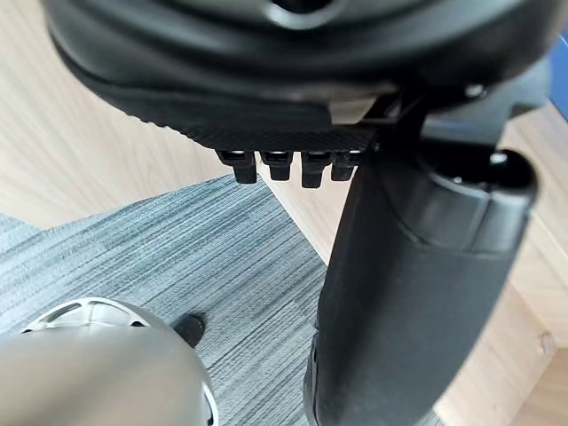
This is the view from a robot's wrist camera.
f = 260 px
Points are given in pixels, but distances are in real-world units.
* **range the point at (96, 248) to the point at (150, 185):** 19 cm
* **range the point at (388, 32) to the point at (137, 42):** 4 cm
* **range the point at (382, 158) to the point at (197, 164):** 52 cm
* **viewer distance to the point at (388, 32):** 4 cm
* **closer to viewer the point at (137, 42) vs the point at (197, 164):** The point at (137, 42)
